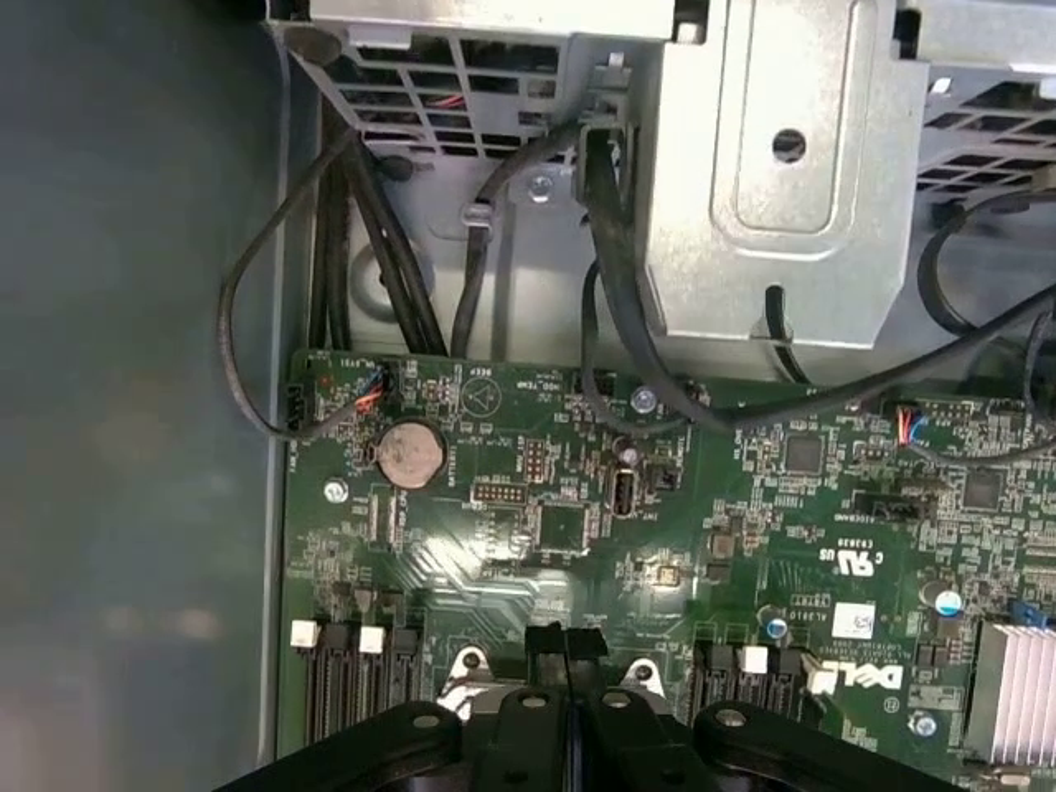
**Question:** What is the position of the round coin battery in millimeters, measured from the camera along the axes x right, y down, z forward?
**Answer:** [-36, 14, 202]

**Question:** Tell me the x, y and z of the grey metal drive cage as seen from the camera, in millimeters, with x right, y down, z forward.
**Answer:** [45, -41, 119]

